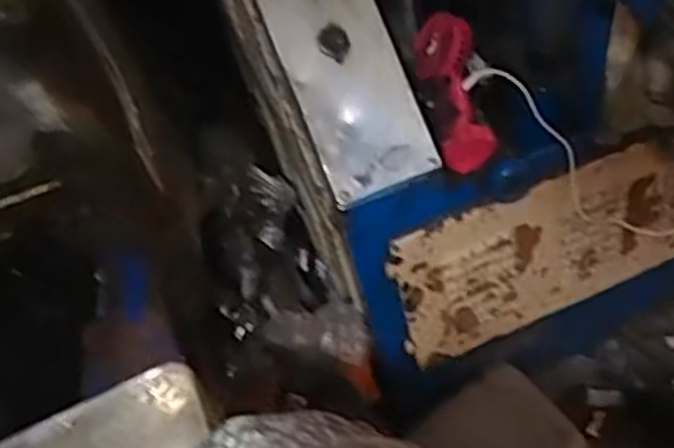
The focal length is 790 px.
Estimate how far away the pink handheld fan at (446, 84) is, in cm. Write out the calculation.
Edge pixels: (434, 13), (471, 173)
Physical size ≈ 19.9 cm
Size in pixels = sqrt((471 - 434)^2 + (173 - 13)^2) = 164 px
Depth = focal length * physical size / size in pixels = 790 * 19.9 / 164 = 95.9 cm
